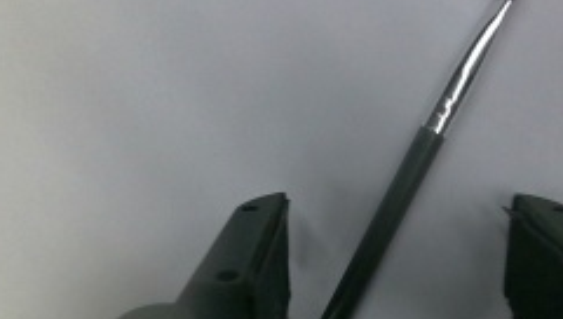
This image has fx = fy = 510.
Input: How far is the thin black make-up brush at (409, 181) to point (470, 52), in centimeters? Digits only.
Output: 3.0
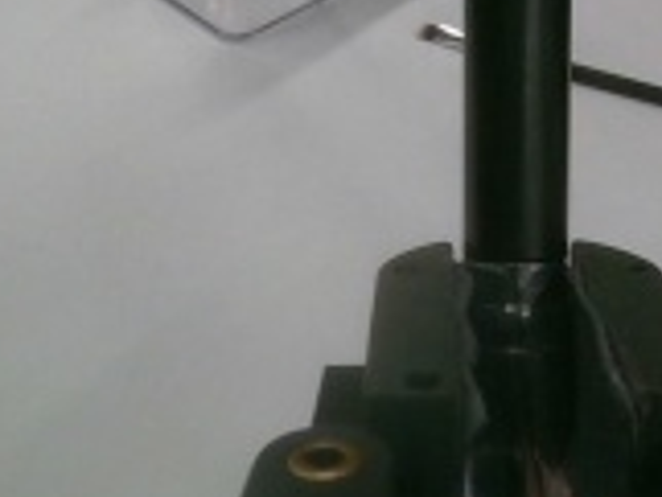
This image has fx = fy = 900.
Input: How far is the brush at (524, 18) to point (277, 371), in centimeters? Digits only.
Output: 14.9
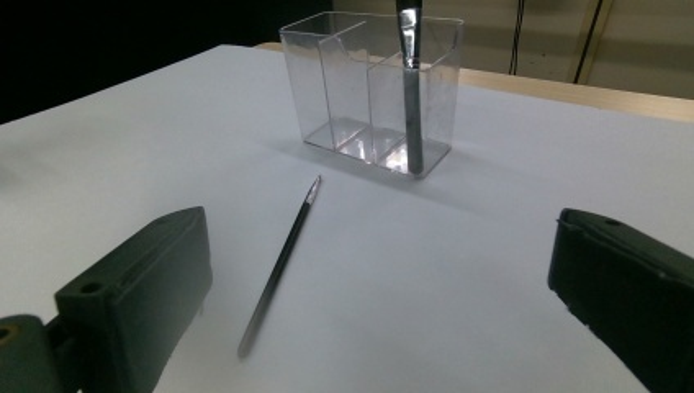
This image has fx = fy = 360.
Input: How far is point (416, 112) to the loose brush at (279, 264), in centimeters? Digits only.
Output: 13.2
